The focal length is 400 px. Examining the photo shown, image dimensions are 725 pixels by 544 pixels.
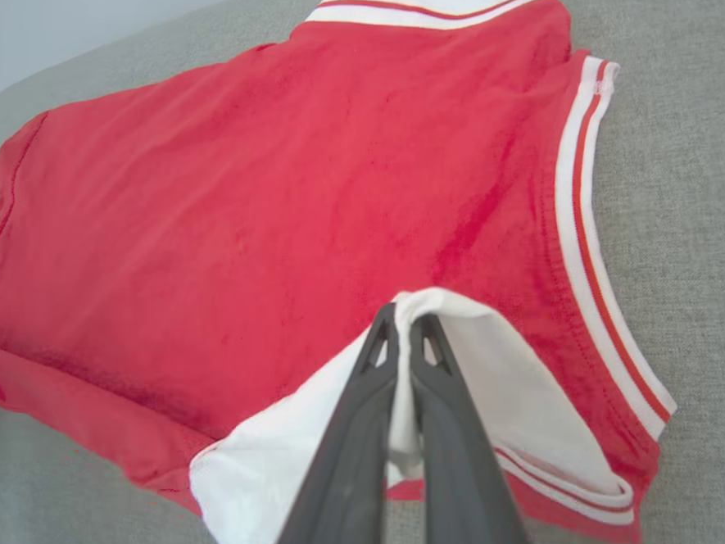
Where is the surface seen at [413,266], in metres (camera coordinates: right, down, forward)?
(0.024, -0.003, 0.187)

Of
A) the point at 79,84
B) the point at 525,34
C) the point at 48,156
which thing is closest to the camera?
the point at 525,34

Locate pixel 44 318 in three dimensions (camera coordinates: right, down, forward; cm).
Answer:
(-21.7, 3.2, 29.9)

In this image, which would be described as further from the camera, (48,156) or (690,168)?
(48,156)

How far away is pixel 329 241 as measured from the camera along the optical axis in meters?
0.213

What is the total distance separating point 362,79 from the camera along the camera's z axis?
0.773 ft

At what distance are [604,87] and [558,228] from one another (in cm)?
7.1

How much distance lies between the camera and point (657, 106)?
0.561 ft

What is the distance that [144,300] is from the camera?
0.836ft

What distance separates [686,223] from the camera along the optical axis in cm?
14.9

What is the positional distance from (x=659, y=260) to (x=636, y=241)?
12mm

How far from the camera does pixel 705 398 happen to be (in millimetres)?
129

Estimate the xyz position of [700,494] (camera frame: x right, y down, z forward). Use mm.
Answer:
(123, 81, 123)

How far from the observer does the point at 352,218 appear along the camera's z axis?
0.211 metres

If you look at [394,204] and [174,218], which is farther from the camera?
[174,218]

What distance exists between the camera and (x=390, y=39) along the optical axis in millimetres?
233

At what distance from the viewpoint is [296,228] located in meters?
0.224

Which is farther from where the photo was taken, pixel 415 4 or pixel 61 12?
pixel 61 12

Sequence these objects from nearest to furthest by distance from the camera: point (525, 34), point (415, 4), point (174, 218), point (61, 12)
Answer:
point (525, 34) < point (415, 4) < point (174, 218) < point (61, 12)

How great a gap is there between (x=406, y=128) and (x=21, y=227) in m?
0.326

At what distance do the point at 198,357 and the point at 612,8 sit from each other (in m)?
0.289

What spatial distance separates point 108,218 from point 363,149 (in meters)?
0.193

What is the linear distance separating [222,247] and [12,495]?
230mm
